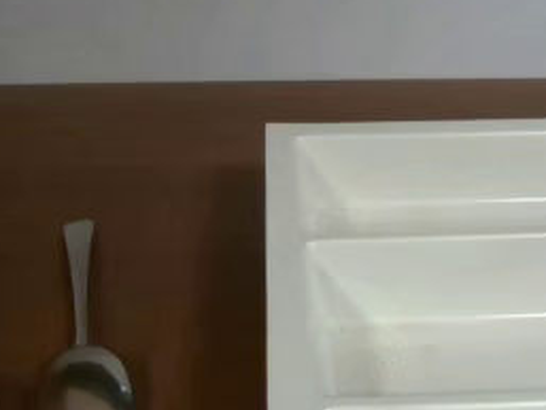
> How long would a straight line from the surface at (77, 94) to the surface at (479, 171) be (m)?
I'd say 0.363 metres.
> Quick one: depth of the surface at (319, 319) (m)?
Close to 0.323 metres.
> What's the camera depth reading for the surface at (77, 94) (m)?
Around 0.616 metres.
> hey which is further back, the surface at (479, 171) or the surface at (389, 377)
The surface at (479, 171) lies farther out.
